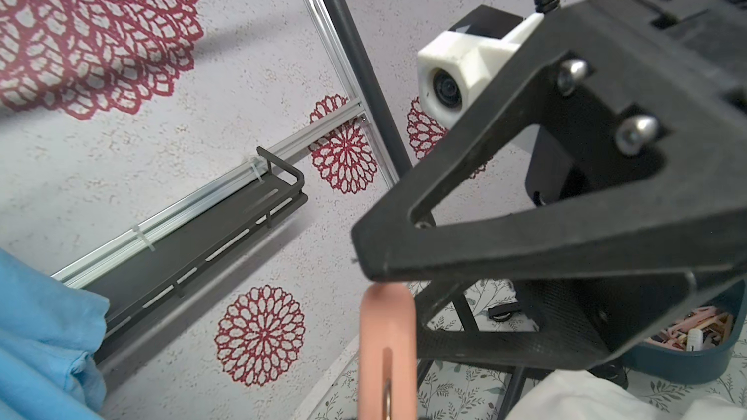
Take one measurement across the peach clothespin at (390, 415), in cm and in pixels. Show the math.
True size ≈ 1.3 cm
Endpoints: (358, 415), (416, 415)
Size in pixels = 416 − 358 = 58 px
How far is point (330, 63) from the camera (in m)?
0.74
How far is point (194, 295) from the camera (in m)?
0.52
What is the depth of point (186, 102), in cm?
52.0
